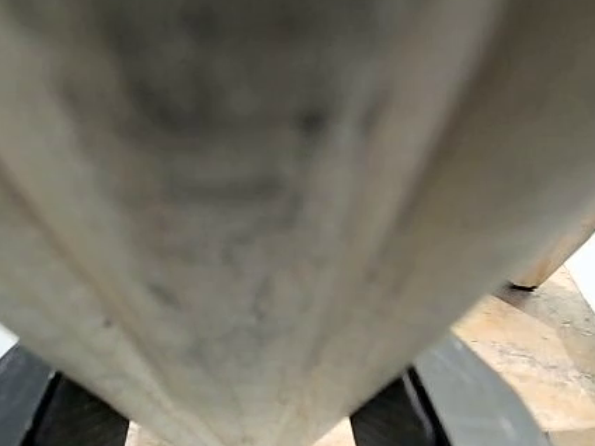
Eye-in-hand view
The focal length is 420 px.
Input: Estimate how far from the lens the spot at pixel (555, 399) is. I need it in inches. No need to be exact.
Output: 6 inches
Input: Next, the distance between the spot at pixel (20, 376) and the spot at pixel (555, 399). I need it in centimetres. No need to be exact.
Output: 18 centimetres
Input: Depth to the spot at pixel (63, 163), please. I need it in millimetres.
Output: 34 millimetres
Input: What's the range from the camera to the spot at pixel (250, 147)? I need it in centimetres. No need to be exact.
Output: 3 centimetres
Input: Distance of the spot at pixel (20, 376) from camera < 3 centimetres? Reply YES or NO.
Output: NO
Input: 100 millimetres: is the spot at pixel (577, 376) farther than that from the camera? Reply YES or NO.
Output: YES
